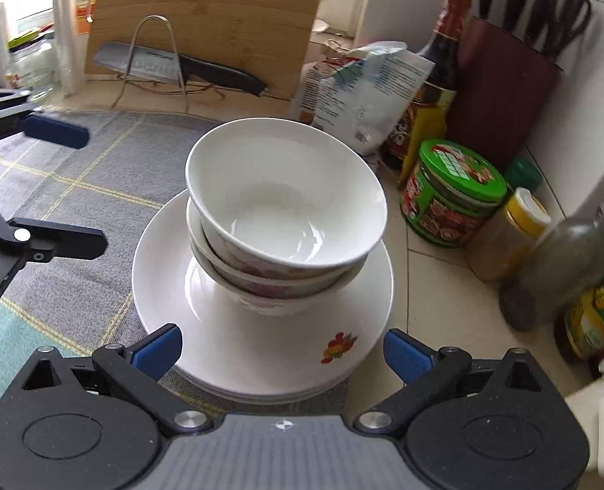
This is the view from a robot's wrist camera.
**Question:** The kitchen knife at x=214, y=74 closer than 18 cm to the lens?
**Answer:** No

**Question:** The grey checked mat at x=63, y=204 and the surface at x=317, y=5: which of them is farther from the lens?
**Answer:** The surface at x=317, y=5

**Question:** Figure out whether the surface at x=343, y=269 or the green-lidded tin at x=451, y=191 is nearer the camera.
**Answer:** The surface at x=343, y=269

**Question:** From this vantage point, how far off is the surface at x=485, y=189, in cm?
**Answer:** 26.1 cm

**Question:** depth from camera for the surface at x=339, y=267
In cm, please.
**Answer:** 15.2 cm

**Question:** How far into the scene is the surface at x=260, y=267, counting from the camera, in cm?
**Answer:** 13.8 cm

